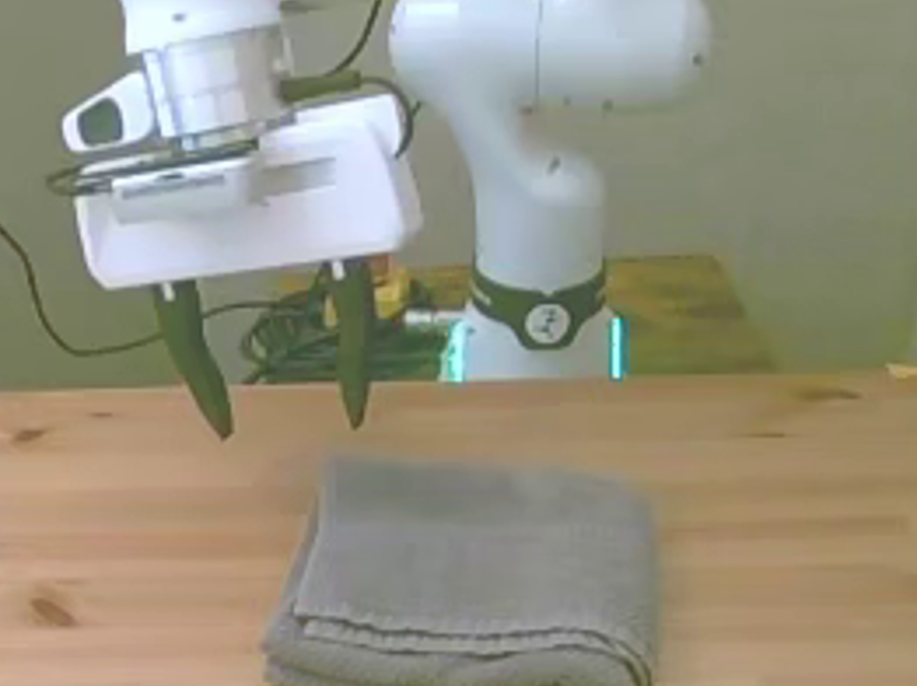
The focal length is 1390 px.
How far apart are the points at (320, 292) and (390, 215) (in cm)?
6.5
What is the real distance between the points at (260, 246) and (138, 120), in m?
0.09
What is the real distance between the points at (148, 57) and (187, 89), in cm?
2.7
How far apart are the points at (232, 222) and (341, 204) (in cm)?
6.6
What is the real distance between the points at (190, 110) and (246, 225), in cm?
7.1
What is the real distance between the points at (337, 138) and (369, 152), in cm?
1.9
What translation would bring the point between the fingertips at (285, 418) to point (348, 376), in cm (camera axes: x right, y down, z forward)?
3.7, -2.2, -3.9
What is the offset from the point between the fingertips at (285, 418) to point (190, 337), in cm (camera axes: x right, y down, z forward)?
-5.5, -4.7, -0.8
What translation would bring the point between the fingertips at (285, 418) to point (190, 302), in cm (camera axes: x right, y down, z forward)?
-5.4, -6.6, -1.4
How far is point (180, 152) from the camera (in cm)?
75.0
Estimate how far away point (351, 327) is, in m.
0.77
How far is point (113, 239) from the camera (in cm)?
79.7
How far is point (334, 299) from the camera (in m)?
0.77
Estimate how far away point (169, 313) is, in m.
0.81
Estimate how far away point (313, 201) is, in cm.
74.1
